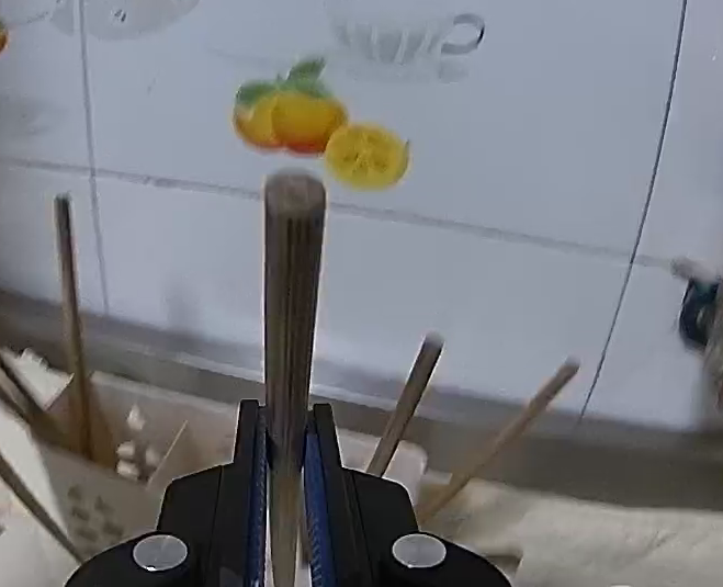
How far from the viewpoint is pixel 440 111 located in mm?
337

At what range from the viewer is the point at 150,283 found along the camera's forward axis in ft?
1.426

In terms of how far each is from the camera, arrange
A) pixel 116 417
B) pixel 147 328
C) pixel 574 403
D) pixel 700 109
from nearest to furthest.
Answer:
pixel 700 109 → pixel 116 417 → pixel 574 403 → pixel 147 328

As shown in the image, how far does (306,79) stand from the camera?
343 mm

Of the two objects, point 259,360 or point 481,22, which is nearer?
point 481,22

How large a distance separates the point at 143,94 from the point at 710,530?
0.454m

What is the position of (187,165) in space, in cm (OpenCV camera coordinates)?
(-10.2, -7.6, 38.4)

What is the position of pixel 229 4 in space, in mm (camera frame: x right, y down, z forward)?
(-67, -153, 330)

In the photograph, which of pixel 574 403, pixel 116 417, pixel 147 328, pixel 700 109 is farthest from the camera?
pixel 147 328

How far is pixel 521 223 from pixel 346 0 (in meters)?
0.149

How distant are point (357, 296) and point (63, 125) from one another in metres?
0.215

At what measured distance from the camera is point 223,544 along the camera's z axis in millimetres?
83

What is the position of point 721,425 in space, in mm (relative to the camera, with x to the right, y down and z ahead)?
(236, 87, 390)

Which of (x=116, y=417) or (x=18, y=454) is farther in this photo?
(x=18, y=454)

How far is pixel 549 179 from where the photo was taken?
34.2cm

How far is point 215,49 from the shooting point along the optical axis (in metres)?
0.344

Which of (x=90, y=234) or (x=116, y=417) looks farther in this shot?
(x=90, y=234)

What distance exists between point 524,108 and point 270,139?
0.140 meters

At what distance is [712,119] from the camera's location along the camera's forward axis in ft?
1.000

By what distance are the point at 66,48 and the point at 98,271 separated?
156 mm

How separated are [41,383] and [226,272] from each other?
161 millimetres

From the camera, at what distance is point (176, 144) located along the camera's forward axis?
379 millimetres

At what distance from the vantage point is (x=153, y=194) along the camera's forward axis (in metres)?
0.400
